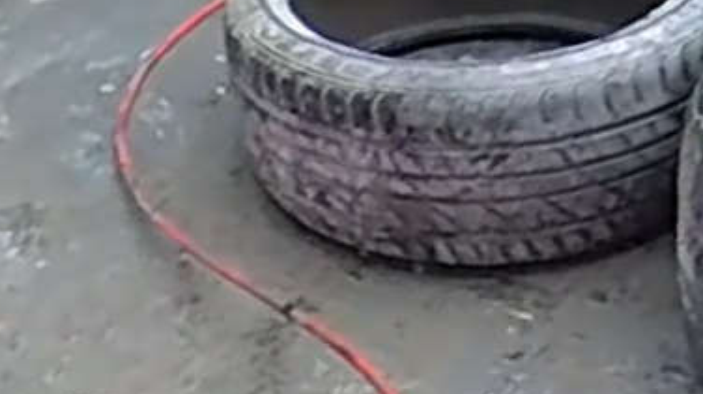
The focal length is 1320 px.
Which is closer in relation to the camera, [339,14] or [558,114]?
[558,114]

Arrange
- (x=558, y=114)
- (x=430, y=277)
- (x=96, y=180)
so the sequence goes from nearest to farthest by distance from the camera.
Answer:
(x=558, y=114) < (x=430, y=277) < (x=96, y=180)

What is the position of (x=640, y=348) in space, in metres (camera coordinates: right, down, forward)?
(0.280, 0.147, 1.287)

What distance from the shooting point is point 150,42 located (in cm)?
192.2

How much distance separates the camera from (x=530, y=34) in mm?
1841

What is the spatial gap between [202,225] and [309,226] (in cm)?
12.4

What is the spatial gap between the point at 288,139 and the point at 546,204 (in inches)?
11.11

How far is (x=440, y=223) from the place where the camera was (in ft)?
4.433

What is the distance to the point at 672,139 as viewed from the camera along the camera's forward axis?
1.326 metres

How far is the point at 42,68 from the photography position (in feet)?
6.355

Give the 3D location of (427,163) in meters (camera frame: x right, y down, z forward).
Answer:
(0.075, -0.034, 1.316)

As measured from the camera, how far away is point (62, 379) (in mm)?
1340

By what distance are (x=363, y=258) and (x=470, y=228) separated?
0.138 metres

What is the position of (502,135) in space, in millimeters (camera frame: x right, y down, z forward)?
(146, -60, 1285)

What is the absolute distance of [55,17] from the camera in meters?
2.079

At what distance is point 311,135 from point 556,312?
0.311 meters

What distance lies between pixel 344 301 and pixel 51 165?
1.677 feet

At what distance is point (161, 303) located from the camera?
4.660ft

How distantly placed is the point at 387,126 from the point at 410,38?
54.8 cm

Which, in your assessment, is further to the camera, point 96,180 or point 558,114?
point 96,180

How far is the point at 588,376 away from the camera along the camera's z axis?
1.258m

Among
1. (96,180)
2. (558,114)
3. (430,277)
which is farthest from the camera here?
(96,180)

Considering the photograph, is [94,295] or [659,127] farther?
[94,295]
